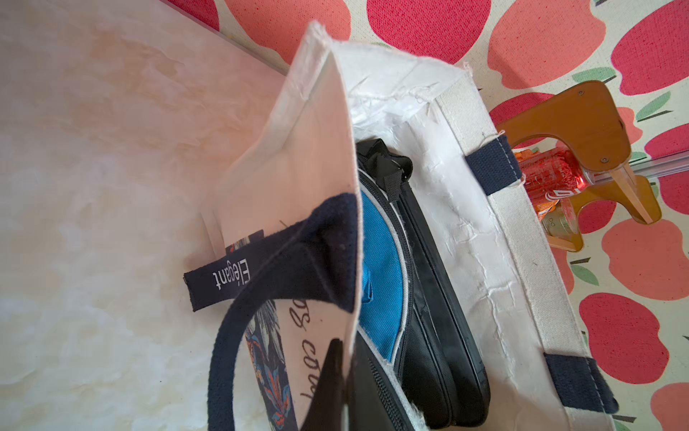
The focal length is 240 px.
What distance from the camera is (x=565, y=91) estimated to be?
305mm

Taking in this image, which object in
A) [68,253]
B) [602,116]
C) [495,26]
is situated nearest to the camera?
[68,253]

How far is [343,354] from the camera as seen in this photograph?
3.09 inches

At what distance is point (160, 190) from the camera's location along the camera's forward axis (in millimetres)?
263

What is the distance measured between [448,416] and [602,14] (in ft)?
1.735

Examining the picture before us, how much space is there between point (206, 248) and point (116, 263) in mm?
76

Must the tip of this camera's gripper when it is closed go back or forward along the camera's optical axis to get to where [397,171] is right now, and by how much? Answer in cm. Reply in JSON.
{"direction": "forward", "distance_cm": 12.6}

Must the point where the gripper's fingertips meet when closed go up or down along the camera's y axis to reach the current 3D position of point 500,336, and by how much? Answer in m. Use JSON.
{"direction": "down", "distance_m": 0.058}

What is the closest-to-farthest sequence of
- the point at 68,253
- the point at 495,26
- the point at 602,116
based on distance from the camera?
the point at 68,253
the point at 602,116
the point at 495,26

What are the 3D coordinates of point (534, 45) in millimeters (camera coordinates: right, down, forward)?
(306, -246, 379)

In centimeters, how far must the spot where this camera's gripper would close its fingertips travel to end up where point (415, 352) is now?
17.5

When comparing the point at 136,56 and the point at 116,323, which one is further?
the point at 136,56

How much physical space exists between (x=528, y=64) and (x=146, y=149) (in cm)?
57.7

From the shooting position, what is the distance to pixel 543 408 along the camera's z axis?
204mm

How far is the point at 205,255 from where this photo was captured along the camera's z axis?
0.273 metres

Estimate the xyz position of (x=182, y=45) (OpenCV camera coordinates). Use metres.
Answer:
(-0.207, -0.205, 0.316)

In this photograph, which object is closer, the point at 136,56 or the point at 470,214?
the point at 470,214

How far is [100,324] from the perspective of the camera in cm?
21.3

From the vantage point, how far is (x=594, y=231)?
67.2 centimetres

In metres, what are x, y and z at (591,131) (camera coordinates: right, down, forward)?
(0.294, -0.088, 0.282)

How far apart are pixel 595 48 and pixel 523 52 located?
109mm

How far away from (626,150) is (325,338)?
1.206 ft

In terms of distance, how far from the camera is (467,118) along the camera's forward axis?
208 mm

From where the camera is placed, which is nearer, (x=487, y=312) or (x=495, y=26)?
(x=487, y=312)

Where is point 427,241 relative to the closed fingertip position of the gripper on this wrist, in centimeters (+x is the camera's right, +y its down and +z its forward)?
(8.5, -2.4, 14.0)

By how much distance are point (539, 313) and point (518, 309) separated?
0.015m

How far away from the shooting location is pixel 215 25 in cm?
36.5
